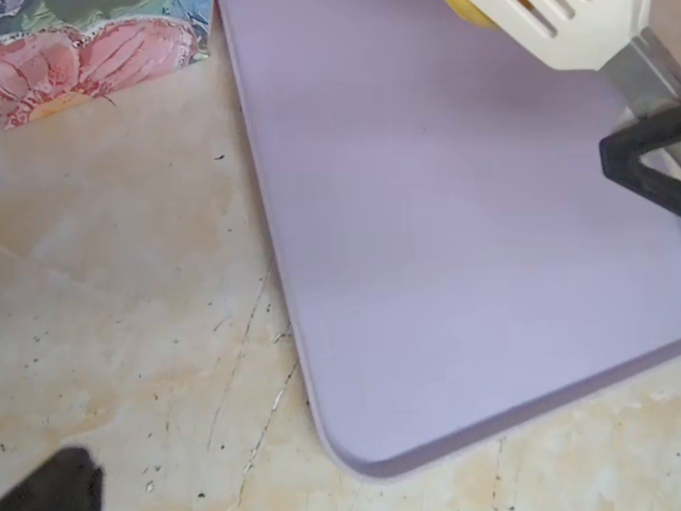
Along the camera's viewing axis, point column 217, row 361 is 32.6 cm out.
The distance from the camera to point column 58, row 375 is 31.1 cm.
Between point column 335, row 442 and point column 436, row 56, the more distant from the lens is point column 436, row 56.
